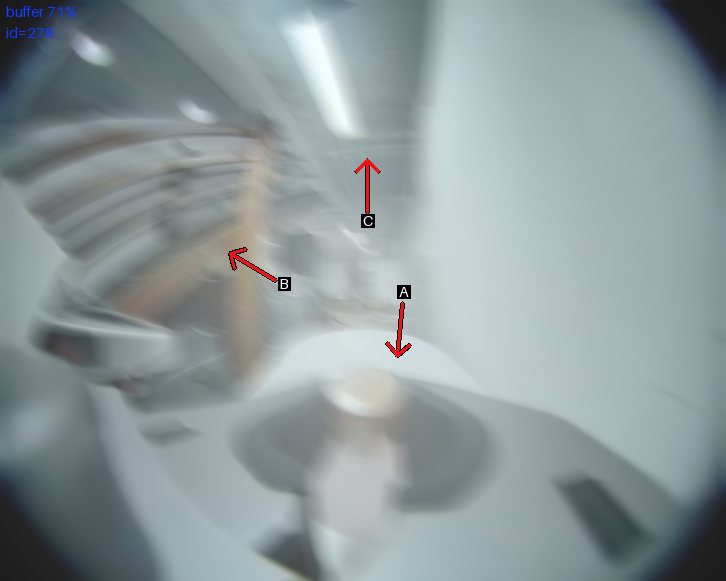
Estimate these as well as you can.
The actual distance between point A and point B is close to 1154 millimetres.
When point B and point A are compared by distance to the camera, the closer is point A.
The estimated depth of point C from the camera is 1584 millimetres.
